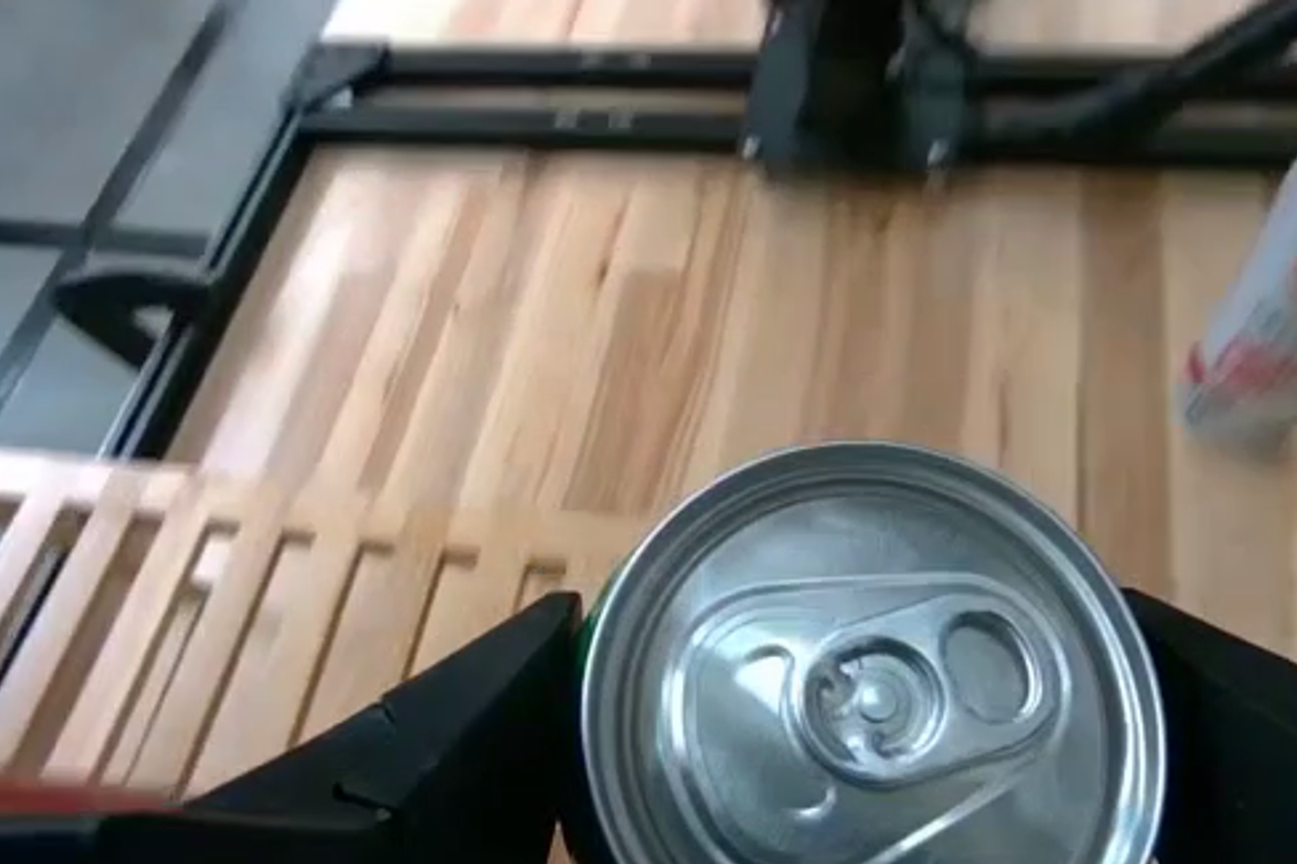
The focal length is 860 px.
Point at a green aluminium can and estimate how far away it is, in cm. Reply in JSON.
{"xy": [873, 769], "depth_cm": 8.9}
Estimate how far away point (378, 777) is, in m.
0.062
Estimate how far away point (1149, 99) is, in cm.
46.5
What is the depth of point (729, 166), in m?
0.535
